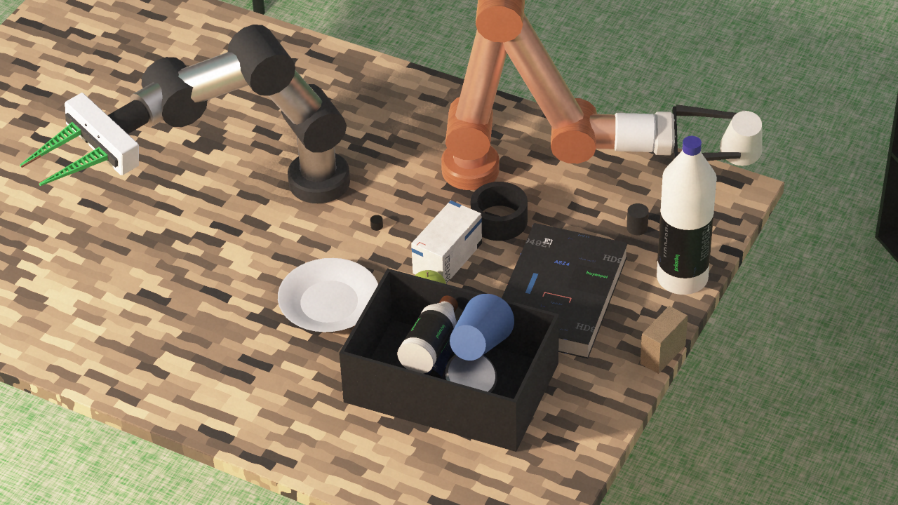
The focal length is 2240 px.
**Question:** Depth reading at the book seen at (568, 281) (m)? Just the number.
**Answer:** 3.79

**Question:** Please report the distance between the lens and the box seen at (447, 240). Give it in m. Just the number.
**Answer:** 3.80

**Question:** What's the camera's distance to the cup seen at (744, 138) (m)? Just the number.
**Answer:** 3.88

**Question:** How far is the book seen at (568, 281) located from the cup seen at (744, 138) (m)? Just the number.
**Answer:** 0.41

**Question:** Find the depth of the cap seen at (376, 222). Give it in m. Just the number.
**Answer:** 3.92

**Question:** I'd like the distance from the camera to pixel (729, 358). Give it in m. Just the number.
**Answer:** 4.64

